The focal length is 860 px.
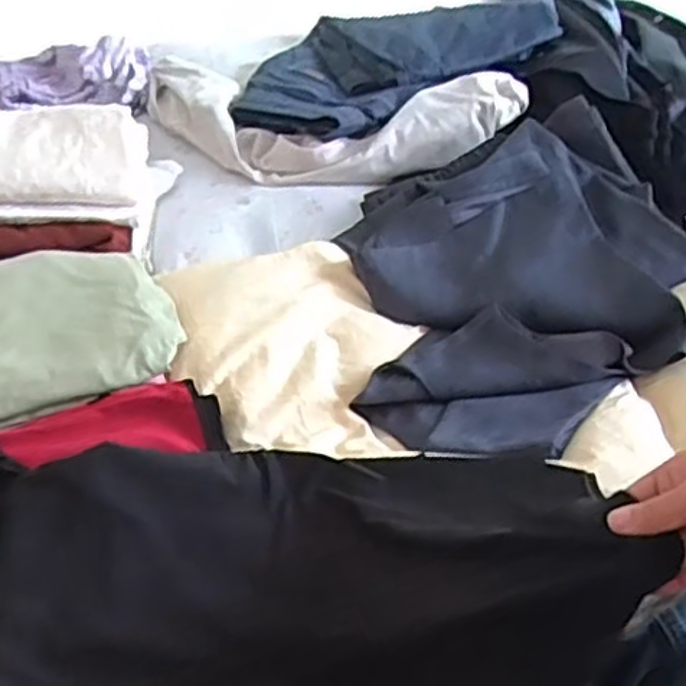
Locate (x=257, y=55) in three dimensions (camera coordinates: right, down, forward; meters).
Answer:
(-0.119, -0.409, 1.315)

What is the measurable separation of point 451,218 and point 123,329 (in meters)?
0.365

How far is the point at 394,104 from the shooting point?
3.556 feet

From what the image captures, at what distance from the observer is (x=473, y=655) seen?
20.41 inches

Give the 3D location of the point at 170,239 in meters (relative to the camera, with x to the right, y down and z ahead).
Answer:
(-0.190, -0.111, 1.000)

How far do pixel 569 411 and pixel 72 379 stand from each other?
1.433 feet

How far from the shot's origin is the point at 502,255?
89.7 centimetres

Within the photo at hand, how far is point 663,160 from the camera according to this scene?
3.272 feet

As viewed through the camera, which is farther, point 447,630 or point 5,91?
point 5,91

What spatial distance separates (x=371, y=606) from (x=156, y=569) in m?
0.164

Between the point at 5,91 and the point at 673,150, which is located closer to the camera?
the point at 673,150

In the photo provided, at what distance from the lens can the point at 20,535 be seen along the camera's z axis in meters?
0.601

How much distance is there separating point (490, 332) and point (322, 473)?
0.782 feet

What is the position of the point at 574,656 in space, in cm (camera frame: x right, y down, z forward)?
(13.8, 18.7, 48.8)

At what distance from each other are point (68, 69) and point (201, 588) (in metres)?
0.836

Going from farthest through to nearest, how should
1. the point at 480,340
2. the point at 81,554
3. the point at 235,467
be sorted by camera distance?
the point at 480,340 → the point at 235,467 → the point at 81,554

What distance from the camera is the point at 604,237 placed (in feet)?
2.977

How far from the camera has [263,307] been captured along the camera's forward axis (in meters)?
0.858

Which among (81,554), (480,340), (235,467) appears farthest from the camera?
(480,340)

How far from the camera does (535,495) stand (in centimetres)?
63.3

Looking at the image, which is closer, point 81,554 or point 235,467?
point 81,554

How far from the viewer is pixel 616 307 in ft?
2.754

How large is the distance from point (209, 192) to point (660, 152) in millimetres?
527
